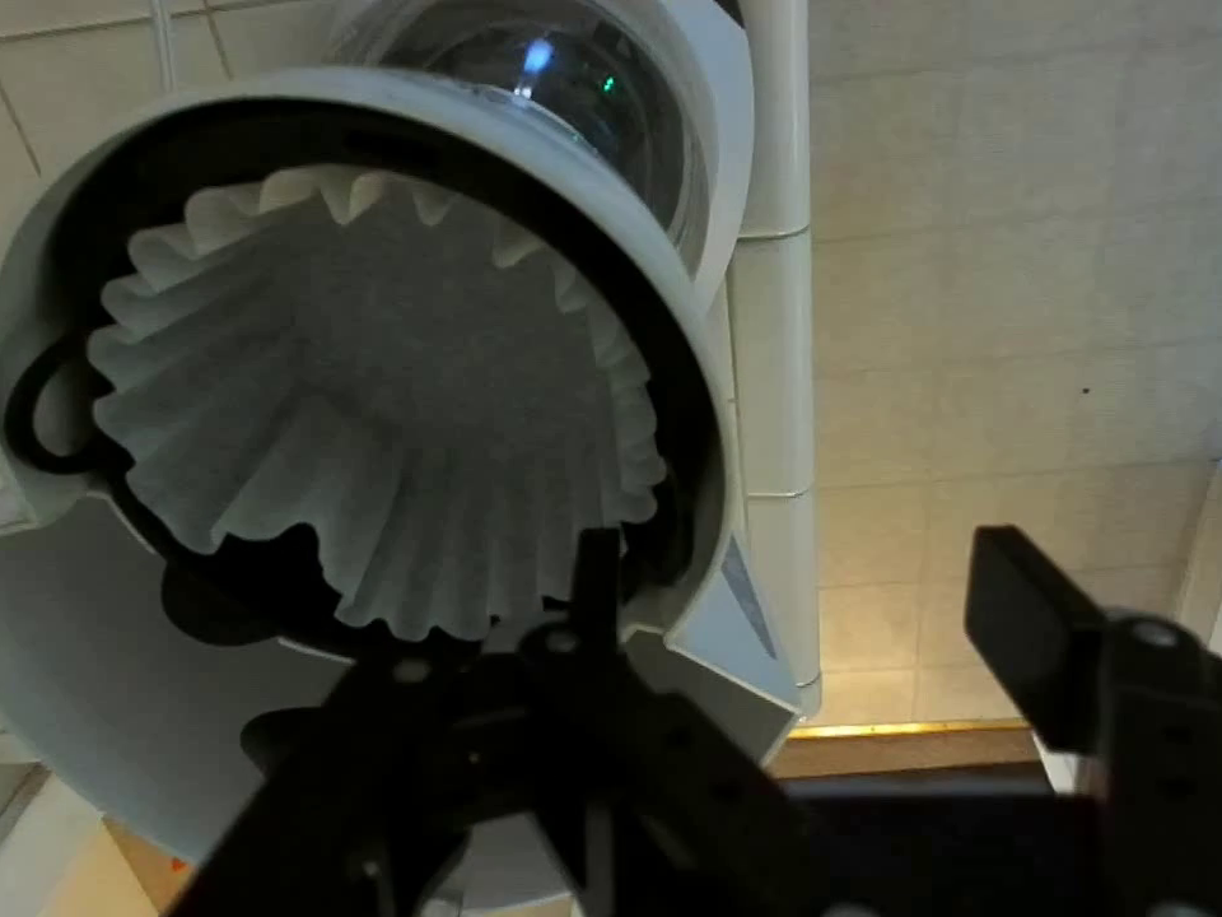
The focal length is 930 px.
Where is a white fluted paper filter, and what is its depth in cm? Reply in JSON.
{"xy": [363, 354], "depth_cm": 25.0}
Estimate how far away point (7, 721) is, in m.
0.238
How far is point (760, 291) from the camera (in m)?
0.478
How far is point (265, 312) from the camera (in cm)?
23.2
